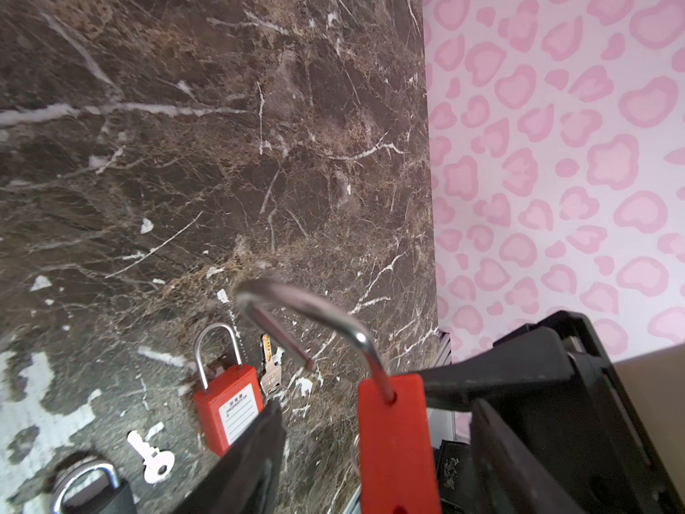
Q1. Is the silver key at (270, 372) in the direction the gripper goes when it moves right in the camera image?
1) no 2) yes
A1. 1

Q2. Treated as a south-up map, would the pale key at (153, 456) lie to the north of the silver key at (270, 372)?
1) no 2) yes
A2. 2

Q3. From the camera's view, which side of the pale key at (153, 456) faces away from the silver key at (270, 372), right or left, so a sideways reach there won't hit the silver key at (270, 372)?
1) left 2) right
A3. 1

